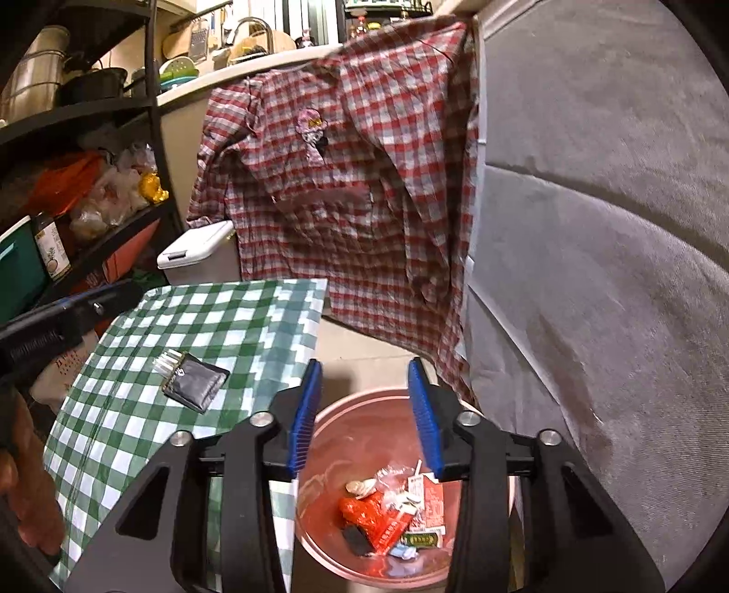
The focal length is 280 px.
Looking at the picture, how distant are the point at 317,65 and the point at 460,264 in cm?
54.6

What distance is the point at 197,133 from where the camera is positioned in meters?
0.629

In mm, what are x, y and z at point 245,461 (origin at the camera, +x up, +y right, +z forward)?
(-42, -30, 58)

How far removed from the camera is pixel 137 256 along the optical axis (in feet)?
2.114

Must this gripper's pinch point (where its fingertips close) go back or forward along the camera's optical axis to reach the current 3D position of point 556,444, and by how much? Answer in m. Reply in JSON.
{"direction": "back", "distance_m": 0.071}

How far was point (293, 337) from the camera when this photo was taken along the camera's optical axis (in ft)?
1.269

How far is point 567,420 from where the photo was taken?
0.190m

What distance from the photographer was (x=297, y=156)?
643 mm

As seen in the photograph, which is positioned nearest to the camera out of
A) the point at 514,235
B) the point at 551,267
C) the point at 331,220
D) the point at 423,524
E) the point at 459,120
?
the point at 551,267

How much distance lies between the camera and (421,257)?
52.3cm

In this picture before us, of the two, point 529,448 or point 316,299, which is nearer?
point 529,448

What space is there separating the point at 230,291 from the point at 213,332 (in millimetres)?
116

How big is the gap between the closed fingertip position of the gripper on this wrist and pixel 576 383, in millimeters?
194

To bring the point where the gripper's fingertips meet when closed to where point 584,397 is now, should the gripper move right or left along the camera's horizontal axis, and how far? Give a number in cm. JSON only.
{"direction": "right", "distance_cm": 18.3}

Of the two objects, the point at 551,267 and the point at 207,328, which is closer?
the point at 551,267

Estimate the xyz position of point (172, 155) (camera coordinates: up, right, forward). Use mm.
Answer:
(462, -619, 659)

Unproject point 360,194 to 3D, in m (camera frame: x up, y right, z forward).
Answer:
(0.230, -0.008, 0.588)

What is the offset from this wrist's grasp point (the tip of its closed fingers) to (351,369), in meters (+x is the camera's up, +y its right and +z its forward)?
(-0.155, -0.037, 0.612)

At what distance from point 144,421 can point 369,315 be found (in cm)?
62.8

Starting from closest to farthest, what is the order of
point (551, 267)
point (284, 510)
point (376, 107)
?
point (284, 510) < point (551, 267) < point (376, 107)

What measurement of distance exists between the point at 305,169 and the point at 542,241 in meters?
0.600

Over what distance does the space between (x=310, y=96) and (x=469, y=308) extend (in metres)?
0.581

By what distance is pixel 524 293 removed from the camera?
277mm

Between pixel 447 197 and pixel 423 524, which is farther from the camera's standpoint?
pixel 447 197

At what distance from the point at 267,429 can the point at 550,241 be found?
0.893 feet

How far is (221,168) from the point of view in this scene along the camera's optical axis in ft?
2.221

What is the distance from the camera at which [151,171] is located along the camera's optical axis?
64.0 centimetres
